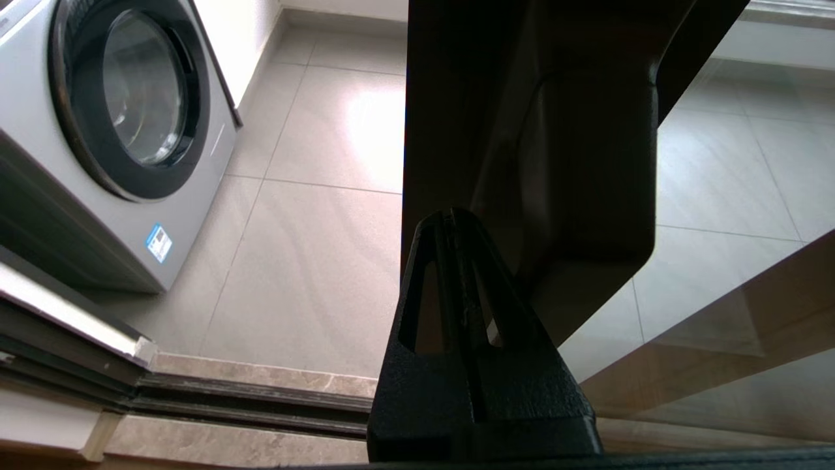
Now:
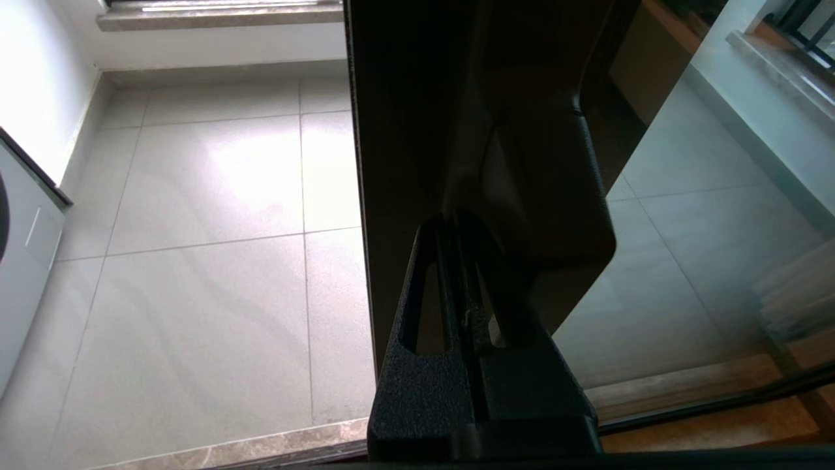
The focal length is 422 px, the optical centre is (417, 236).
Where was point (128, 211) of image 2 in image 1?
[288, 143]
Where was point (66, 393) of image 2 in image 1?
[219, 293]
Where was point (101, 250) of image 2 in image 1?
[261, 174]
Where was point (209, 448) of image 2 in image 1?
[331, 375]
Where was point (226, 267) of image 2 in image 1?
[367, 214]
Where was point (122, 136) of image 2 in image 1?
[290, 71]
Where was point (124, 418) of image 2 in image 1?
[263, 328]
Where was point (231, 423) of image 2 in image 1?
[353, 358]
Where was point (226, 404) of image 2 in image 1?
[351, 339]
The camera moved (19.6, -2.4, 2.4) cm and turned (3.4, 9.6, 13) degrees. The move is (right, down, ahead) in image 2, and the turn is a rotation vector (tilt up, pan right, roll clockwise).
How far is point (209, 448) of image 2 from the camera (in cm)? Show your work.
In image 1: (331, 375)
Lens distortion: small
Without the rotation = (331, 375) rotated by (-3.4, -9.6, -13) degrees = (291, 435)
Disparity in x = 291 - 209 = 82 px
Pixels from centre = 291 - 417 = -126 px
Depth = (focal length * move right - pixels from centre * move ahead) / disparity = (422 * 19.6 - (-126) * 2.4) / 82 = (8271.2 - (-302.4)) / 82 = 8573.6 / 82 = 104.6 cm
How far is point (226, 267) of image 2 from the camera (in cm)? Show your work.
In image 1: (367, 214)
Lens distortion: small
Without the rotation = (367, 214) rotated by (-3.4, -9.6, -13) degrees = (293, 259)
Disparity in x = 293 - 226 = 67 px
Pixels from centre = 293 - 417 = -124 px
Depth = (focal length * move right - pixels from centre * move ahead) / disparity = (422 * 19.6 - (-124) * 2.4) / 67 = (8271.2 - (-297.6)) / 67 = 8568.8 / 67 = 127.9 cm
